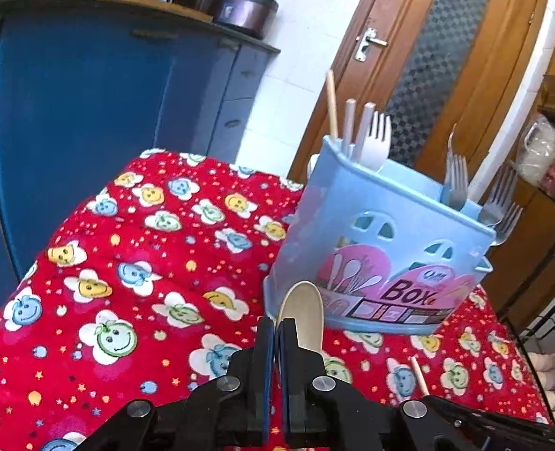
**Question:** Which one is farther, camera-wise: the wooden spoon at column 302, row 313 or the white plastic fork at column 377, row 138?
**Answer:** The white plastic fork.

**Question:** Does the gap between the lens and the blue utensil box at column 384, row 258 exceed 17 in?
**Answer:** Nope.

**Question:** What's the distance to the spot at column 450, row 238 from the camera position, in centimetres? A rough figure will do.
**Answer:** 18 cm.

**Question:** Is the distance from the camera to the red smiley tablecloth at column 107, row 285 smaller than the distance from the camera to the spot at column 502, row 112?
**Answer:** Yep.

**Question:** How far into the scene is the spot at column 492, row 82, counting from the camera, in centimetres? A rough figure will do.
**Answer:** 98 cm.

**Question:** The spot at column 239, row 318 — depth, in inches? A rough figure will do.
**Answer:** 8 in.

